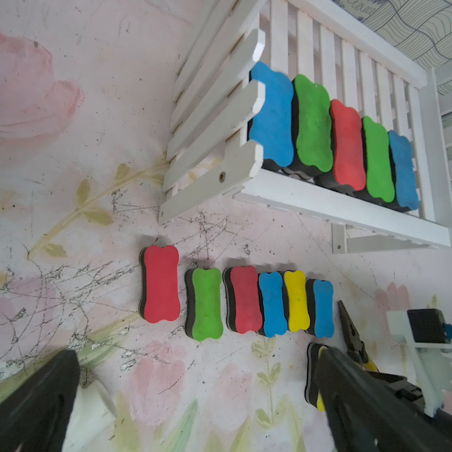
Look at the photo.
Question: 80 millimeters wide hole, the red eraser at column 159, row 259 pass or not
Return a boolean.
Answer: True

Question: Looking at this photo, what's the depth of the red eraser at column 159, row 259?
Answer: Roughly 25.8 centimeters

